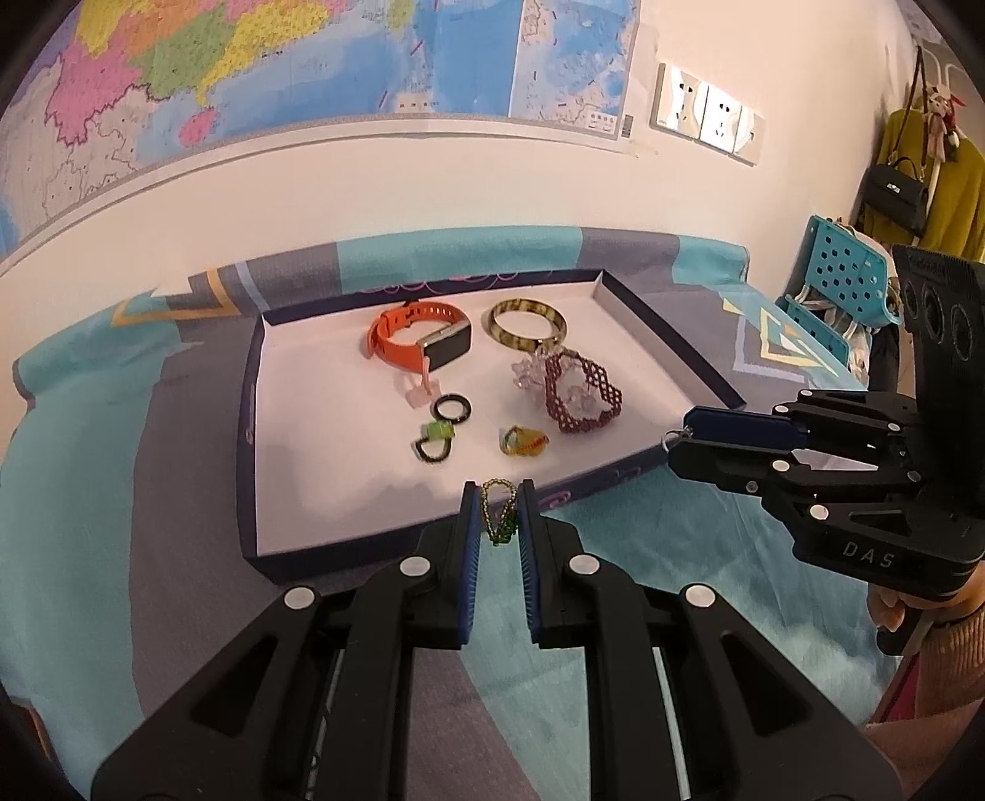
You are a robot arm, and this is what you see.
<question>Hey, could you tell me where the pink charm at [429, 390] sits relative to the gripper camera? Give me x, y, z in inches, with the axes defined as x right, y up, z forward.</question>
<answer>(-1.5, 0.1, 8.6)</answer>
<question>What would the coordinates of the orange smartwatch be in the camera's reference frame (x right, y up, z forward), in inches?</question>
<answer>(-1.2, 1.4, 9.6)</answer>
